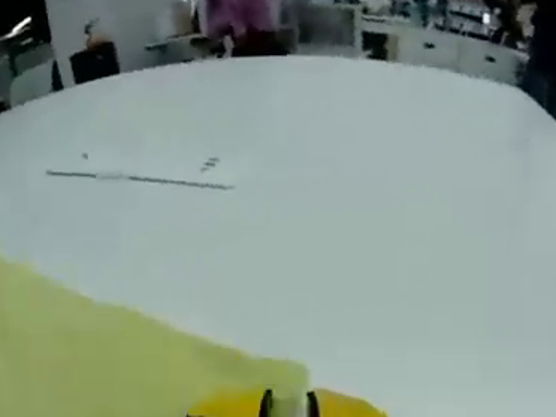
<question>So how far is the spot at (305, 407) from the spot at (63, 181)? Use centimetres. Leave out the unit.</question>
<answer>34.7</answer>
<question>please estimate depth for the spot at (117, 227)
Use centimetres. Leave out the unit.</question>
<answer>22.0</answer>
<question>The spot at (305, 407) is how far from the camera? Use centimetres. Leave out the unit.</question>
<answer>10.4</answer>
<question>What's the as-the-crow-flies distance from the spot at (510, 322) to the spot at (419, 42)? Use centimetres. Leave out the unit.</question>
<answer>204.8</answer>
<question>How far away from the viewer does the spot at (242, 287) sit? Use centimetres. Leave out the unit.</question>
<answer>16.5</answer>
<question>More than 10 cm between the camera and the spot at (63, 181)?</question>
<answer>Yes.</answer>
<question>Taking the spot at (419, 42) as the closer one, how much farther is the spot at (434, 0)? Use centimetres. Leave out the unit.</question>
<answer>230.0</answer>
